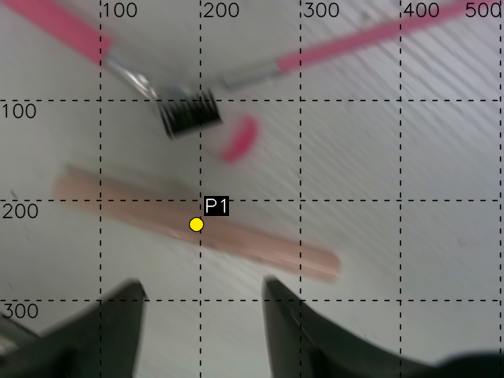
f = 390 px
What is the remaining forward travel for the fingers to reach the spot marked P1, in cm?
3.4 cm
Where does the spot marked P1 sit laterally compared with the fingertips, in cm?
Left: 0.4 cm
